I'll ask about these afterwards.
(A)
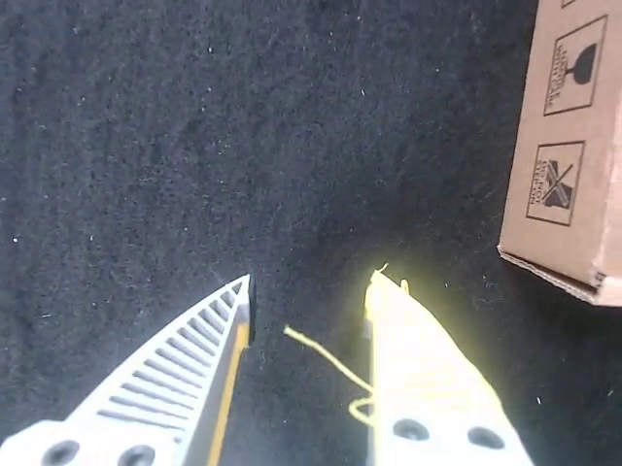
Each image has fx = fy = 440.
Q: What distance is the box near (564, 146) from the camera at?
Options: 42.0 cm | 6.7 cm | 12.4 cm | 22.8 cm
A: 12.4 cm
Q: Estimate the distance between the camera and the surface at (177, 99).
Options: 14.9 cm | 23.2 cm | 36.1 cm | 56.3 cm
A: 14.9 cm
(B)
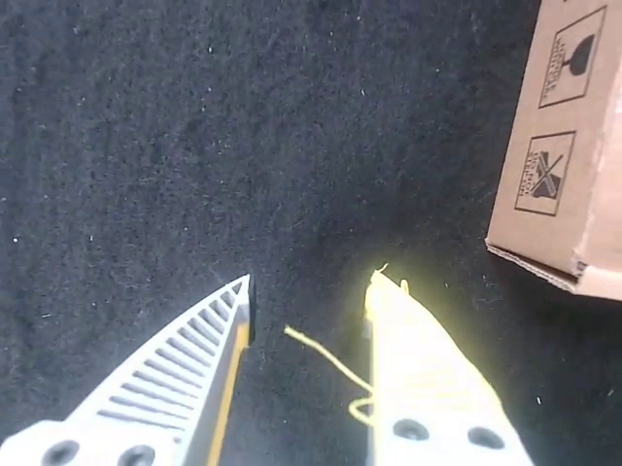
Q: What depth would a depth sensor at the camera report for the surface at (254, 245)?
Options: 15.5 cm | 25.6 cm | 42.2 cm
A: 15.5 cm
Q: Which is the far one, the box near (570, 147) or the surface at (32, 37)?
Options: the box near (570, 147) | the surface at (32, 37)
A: the surface at (32, 37)
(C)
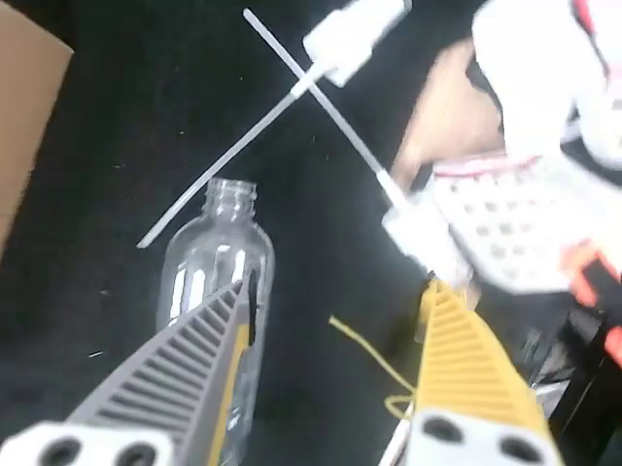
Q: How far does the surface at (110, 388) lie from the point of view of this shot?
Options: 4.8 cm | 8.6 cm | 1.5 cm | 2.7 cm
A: 8.6 cm
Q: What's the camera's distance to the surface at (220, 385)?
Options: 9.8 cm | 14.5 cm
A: 9.8 cm
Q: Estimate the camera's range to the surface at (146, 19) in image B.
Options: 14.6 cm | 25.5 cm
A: 14.6 cm
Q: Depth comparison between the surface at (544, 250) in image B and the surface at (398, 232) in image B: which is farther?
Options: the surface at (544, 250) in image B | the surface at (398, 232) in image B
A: the surface at (398, 232) in image B
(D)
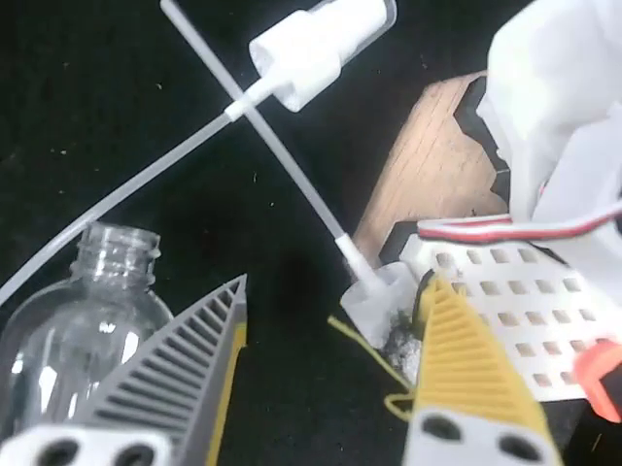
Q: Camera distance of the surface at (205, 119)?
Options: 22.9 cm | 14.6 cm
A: 14.6 cm
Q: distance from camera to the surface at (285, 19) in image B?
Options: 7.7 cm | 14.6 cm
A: 14.6 cm
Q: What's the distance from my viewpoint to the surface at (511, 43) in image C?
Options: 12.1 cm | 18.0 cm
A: 18.0 cm
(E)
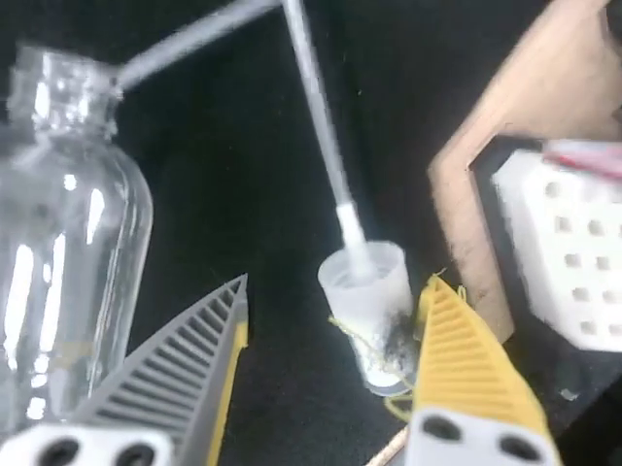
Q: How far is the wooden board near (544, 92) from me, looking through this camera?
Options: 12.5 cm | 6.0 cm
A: 12.5 cm
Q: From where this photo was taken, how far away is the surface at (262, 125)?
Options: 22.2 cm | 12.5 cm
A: 12.5 cm
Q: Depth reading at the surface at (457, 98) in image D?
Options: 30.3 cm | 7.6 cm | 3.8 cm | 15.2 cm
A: 15.2 cm
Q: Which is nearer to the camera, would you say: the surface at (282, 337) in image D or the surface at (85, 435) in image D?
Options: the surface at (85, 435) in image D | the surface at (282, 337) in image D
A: the surface at (85, 435) in image D
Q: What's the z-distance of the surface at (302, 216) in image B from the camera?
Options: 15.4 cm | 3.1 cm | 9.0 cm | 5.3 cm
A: 15.4 cm
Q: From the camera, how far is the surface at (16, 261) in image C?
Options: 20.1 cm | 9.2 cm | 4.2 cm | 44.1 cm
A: 20.1 cm
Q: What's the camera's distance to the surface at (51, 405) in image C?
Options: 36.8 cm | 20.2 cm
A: 20.2 cm
